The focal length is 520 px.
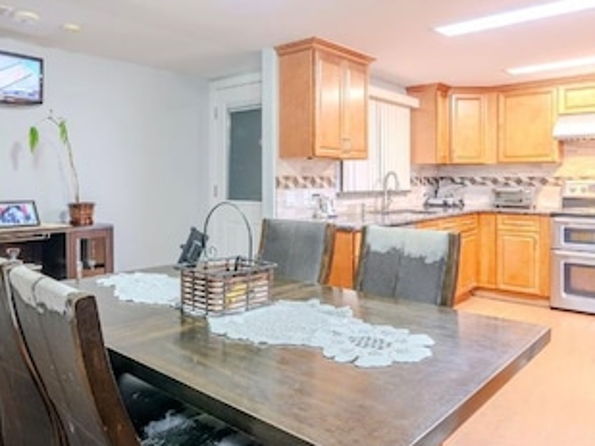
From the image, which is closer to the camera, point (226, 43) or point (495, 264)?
point (226, 43)

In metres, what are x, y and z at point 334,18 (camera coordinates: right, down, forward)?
(0.21, -1.24, 3.06)

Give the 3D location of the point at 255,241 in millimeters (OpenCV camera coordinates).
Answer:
(-396, 141, 4549)

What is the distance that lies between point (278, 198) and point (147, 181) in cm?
121

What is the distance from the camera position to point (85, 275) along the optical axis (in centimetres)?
343

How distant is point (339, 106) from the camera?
386 cm

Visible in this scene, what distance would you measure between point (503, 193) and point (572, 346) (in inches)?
83.4

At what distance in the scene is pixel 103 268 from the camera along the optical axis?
3468 mm

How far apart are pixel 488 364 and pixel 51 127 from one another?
3.27 meters

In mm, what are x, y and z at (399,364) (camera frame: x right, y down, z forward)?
(241, 344, 1391)

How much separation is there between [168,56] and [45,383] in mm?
3228

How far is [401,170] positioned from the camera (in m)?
5.53

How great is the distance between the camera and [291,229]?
271cm

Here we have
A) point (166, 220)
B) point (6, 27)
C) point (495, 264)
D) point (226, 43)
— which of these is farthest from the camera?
point (495, 264)

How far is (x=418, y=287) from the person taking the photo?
7.36ft

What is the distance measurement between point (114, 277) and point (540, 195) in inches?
189

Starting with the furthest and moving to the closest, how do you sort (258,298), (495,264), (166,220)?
(495,264) > (166,220) > (258,298)

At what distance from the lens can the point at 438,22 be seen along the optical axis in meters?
3.21

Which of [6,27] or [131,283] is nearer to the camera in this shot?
[131,283]

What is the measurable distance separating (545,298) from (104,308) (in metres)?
4.52

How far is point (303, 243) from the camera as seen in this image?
2657 mm

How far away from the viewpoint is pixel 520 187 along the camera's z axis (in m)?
5.84
